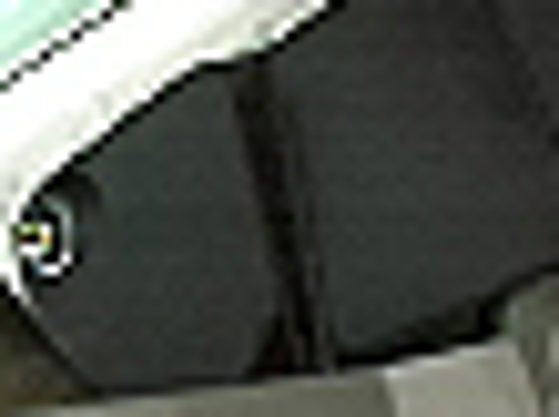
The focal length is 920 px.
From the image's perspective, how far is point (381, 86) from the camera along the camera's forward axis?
54.7 cm

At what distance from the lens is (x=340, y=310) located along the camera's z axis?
0.547 m

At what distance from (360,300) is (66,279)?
248 millimetres

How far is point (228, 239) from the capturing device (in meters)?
0.598

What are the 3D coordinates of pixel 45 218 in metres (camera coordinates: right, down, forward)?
(-0.169, 0.008, 0.703)

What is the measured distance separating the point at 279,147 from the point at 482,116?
151 millimetres

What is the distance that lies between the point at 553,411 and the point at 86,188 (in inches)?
16.85

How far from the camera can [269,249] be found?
22.65 inches

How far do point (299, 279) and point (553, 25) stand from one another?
0.214m

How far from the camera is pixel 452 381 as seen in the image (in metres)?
0.320

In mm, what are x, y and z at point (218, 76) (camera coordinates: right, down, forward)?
(-39, -87, 620)

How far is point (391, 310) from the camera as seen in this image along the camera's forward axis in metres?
0.520

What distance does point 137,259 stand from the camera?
0.646m

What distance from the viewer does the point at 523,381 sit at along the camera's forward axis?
0.342 meters

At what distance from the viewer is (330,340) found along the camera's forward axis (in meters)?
0.546

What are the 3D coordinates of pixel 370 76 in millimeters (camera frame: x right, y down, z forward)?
(56, -80, 552)
